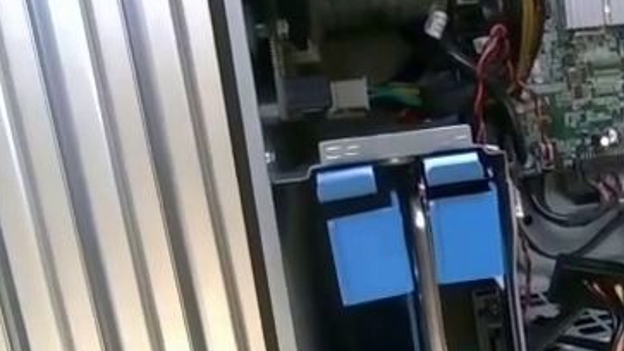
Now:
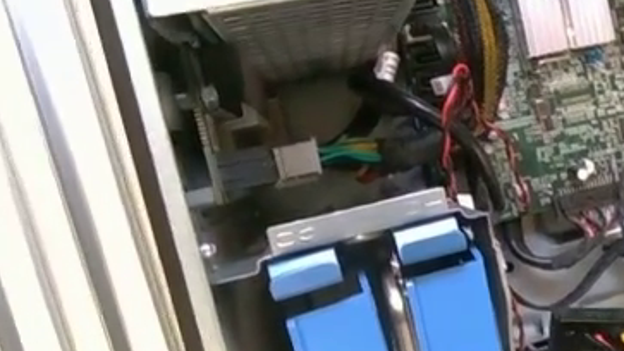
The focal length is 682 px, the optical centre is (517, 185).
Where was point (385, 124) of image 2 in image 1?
[430, 76]
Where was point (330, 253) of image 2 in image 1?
[369, 169]
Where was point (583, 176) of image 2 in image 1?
[605, 143]
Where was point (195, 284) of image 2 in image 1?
[258, 181]
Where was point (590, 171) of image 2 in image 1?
[612, 139]
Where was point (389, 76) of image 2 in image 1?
[437, 33]
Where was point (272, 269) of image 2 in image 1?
[319, 176]
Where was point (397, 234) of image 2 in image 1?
[426, 161]
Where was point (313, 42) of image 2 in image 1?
out of view
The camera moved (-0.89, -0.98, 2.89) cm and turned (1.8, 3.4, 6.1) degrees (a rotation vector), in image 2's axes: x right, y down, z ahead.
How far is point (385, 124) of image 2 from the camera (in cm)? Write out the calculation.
Same point in image 1: (430, 76)
Lens distortion: small
With the camera's turn undone = (430, 76) rotated by (-1.8, -3.4, -6.1) degrees = (379, 109)
Shift in y = 109 - 124 = -15 px
Pixels from centre = 109 - 185 = -76 px
Depth = (focal length · move down - pixels from centre · move ahead) / shift = (682 · (-0.98) - (-76) · 2.89) / (-15) = (-668.36 - (-219.64)) / (-15) = -448.72 / (-15) = 29.9 cm
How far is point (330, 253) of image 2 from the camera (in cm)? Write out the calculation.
Same point in image 1: (369, 169)
Lens distortion: small
With the camera's turn undone = (369, 169) rotated by (-1.8, -3.4, -6.1) degrees = (326, 209)
Shift in y = 209 - 253 = -44 px
Pixels from centre = 209 - 185 = 24 px
Depth = (focal length · move down - pixels from centre · move ahead) / shift = (682 · (-0.98) - 24 · 2.89) / (-44) = (-668.36 - 69.36) / (-44) = -737.72 / (-44) = 16.8 cm
